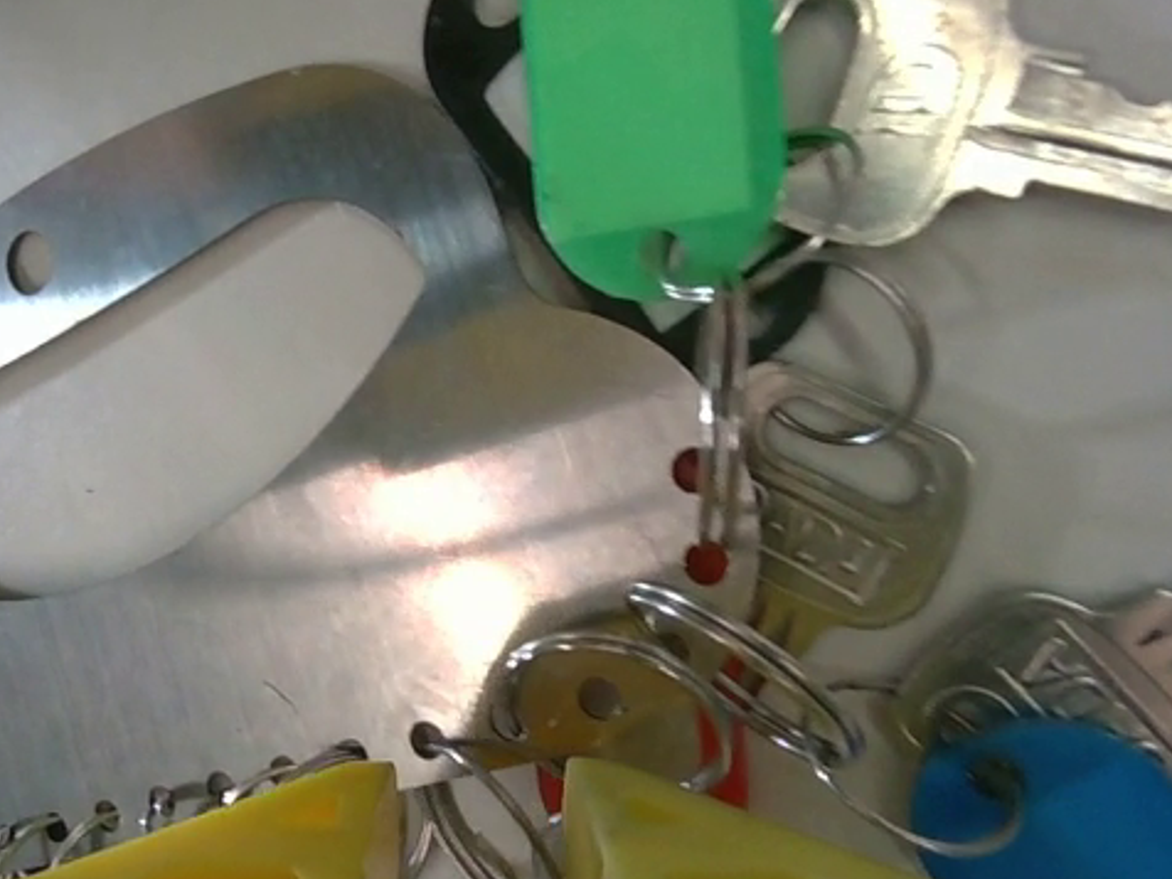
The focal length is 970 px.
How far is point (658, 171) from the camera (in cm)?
8.4
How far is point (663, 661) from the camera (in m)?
0.090
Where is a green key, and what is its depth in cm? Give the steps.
Pixel: (651, 45)
Opposite edges: (529, 90), (777, 71)
Span in pixels = √((777 − 529)² + (90 − 71)²) = 249 px
Actual span ≈ 2.2 cm
Depth = focal length × actual span ÷ span in pixels = 970 × 2.2 ÷ 249 = 8.6 cm
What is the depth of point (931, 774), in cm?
8.7
